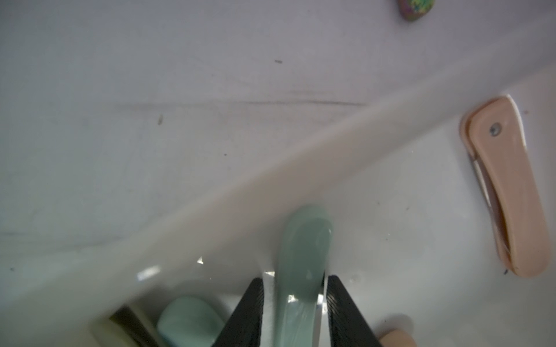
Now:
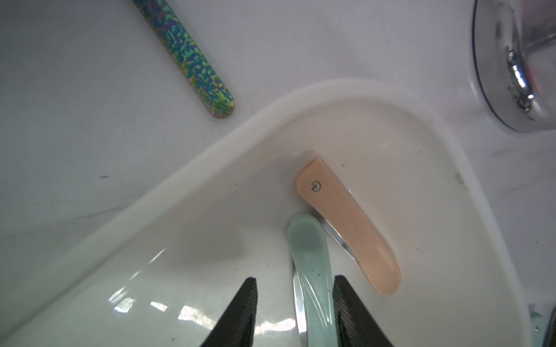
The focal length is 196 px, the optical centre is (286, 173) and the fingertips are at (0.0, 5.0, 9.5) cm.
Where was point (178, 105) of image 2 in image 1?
out of view
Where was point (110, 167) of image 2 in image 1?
[286, 51]
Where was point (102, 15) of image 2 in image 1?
out of view
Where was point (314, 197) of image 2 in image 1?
[490, 142]
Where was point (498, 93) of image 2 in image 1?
out of view
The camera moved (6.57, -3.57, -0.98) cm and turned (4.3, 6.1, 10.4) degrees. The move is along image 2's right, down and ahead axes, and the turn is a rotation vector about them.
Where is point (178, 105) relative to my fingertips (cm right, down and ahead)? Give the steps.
Match in image 1: out of view, so can't triangulate
Depth by eye: about 9.7 cm
Right of the camera: about -5.4 cm
Down from the camera: about -3.2 cm
From the fingertips = (right, down, depth) - fingertips = (-5.4, -3.2, 9.7) - (0.0, 5.0, 9.5) = (-5.4, -8.2, 0.2) cm
Between the fingers? no
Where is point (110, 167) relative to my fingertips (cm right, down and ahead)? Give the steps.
Match in image 1: (286, 51)
Lens distortion: small
Corrected for the turn = (286, 51) rotated by (-4.3, -6.1, -10.4) degrees = (245, 73)
Parallax in x = 245 - 110 = 135 px
Pixels from centre = 245 - 286 = -41 px
Depth = (focal length * move right - pixels from centre * move ahead) / parallax = (196 * 6.57 - (-41) * (-0.98)) / 135 = (1287.72 - 40.18) / 135 = 1247.54 / 135 = 9.2 cm
Right of the camera = (x - centre x) * depth / focal length = (110 - 286) * 9.2 / 196 = -8.3 cm
Down from the camera = (y - centre y) * depth / focal length = (167 - 173) * 9.2 / 196 = -0.3 cm
From the fingertips = (right, down, depth) - fingertips = (-8.3, -0.3, 9.2) - (0.0, 5.0, 9.5) = (-8.3, -5.3, -0.3) cm
Between the fingers? no
